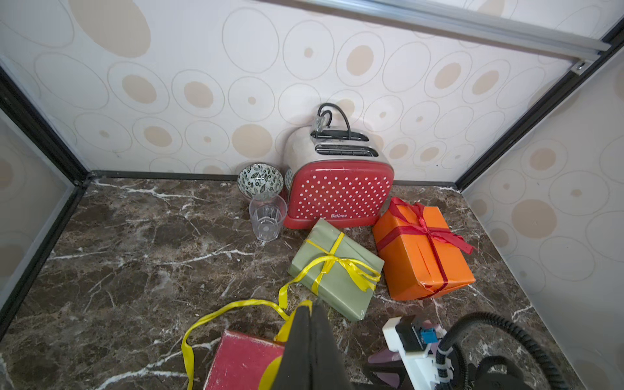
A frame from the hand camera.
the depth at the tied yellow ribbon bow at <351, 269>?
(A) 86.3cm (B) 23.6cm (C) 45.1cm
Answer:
C
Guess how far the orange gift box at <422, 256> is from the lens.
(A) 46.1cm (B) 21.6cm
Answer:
A
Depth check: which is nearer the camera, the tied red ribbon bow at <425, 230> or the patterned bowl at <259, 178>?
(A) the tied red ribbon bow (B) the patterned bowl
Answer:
A
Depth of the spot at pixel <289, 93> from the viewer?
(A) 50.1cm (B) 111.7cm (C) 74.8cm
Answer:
A
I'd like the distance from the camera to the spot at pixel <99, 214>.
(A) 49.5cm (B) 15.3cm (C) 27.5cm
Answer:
A
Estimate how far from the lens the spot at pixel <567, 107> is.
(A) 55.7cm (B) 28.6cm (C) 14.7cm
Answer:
A
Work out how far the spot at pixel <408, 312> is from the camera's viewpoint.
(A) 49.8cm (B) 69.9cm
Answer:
A
